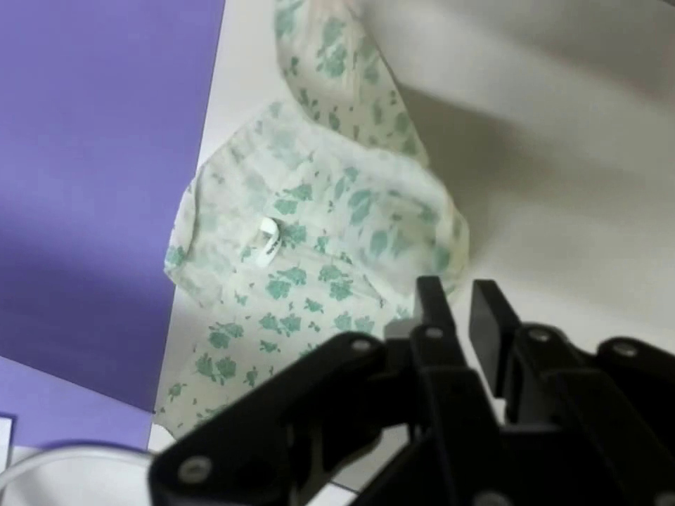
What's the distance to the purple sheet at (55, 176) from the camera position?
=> 32.3 centimetres
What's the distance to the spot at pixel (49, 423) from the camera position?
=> 36.1 centimetres
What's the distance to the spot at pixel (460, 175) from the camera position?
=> 33.7 centimetres
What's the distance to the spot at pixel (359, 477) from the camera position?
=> 39.0 centimetres
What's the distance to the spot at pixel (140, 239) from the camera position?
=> 33.7 centimetres
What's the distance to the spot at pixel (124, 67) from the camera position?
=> 30.5 centimetres
